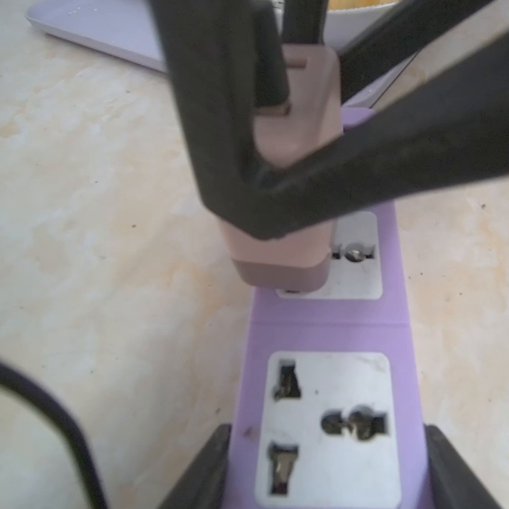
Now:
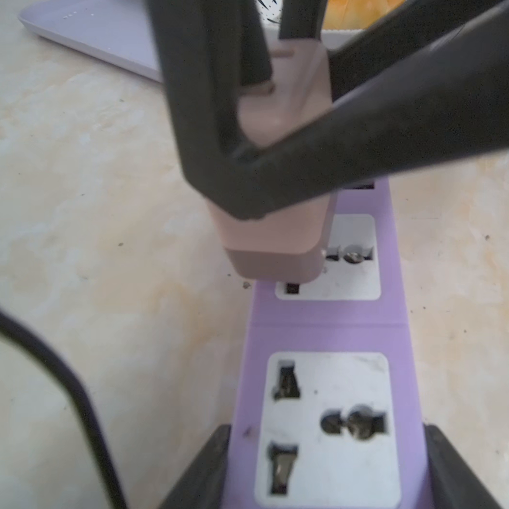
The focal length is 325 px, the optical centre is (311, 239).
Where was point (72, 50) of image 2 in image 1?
[78, 46]
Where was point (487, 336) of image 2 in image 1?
[482, 297]
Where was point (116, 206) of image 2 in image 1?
[128, 191]
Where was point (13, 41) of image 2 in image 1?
[21, 40]
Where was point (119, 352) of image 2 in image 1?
[138, 322]
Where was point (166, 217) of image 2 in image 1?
[175, 199]
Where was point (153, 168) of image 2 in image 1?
[160, 154]
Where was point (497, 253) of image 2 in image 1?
[492, 220]
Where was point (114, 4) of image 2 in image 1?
out of view
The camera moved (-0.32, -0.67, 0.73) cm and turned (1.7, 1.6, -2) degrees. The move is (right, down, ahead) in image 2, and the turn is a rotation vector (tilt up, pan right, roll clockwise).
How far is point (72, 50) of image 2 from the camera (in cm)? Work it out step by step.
In image 1: (78, 46)
Lens distortion: small, but non-square pixels can throw off triangulation
Depth by eye ≈ 26.7 cm
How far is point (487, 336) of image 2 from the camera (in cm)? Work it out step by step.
In image 1: (482, 297)
Lens distortion: small, but non-square pixels can throw off triangulation
Depth by eye ≈ 12.5 cm
